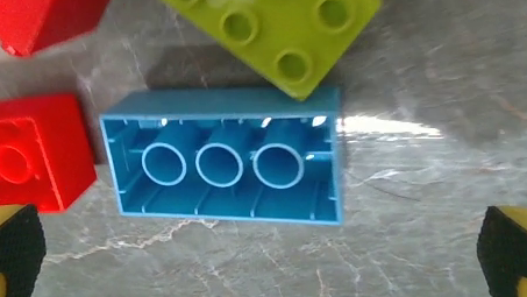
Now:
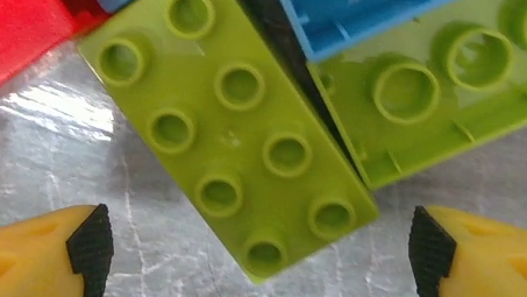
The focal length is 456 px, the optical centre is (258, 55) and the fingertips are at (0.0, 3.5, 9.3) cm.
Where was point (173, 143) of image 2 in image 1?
out of view
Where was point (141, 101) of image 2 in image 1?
out of view
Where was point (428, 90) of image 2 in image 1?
out of view
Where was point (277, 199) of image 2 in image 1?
[287, 13]
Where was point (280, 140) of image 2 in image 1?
out of view
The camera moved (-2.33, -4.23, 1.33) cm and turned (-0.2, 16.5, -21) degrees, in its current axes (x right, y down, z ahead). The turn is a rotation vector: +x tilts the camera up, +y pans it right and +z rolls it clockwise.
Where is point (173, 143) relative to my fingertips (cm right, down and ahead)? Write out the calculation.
In image 1: out of view, so can't triangulate
Estimated depth ≈ 9.0 cm
Right of the camera = (x - centre x) * depth / focal length = (173 - 258) * 9.0 / 456 = -1.7 cm
Down from the camera = (y - centre y) * depth / focal length = (143 - 55) * 9.0 / 456 = 1.7 cm
Offset = (right, down, depth) - fingertips = (-1.7, 1.7, 9.0) - (0.0, 3.5, 9.3) = (-1.7, -1.8, -0.3) cm
Would closing now pinch that exact spot? maybe
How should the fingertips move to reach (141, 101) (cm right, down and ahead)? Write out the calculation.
In image 1: out of view, so can't triangulate
Estimated depth ≈ 8.9 cm
Right of the camera = (x - centre x) * depth / focal length = (141 - 258) * 8.9 / 456 = -2.3 cm
Down from the camera = (y - centre y) * depth / focal length = (101 - 55) * 8.9 / 456 = 0.9 cm
Offset = (right, down, depth) - fingertips = (-2.3, 0.9, 8.9) - (0.0, 3.5, 9.3) = (-2.3, -2.6, -0.4) cm
Would closing now pinch that exact spot? no
